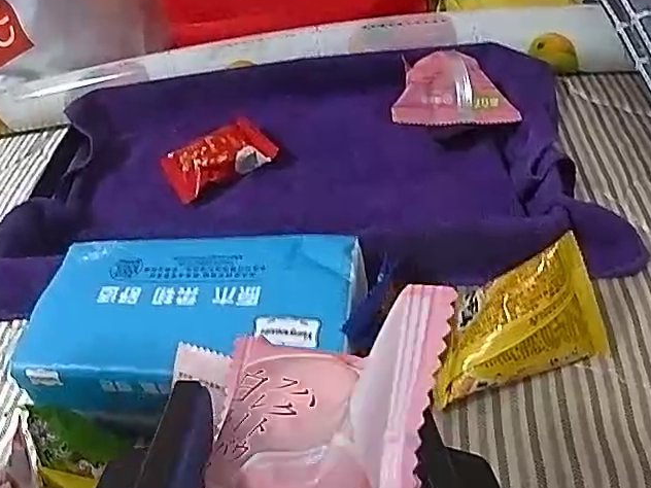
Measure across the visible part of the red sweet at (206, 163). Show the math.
Physical span ~ 7.3 cm
Edge pixels: (169, 183), (264, 134)
Span in the image = sqrt((264 - 169)**2 + (183 - 134)**2) = 107 px
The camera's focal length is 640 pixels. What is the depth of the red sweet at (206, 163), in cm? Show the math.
Distance = focal length * physical span / span in the image = 640 * 7.3 / 107 = 43.7 cm
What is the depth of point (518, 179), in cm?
35.2
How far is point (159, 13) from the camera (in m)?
0.58
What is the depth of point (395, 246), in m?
0.32
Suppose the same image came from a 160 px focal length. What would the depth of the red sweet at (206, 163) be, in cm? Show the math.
Distance = focal length * physical span / span in the image = 160 * 7.3 / 107 = 10.9 cm
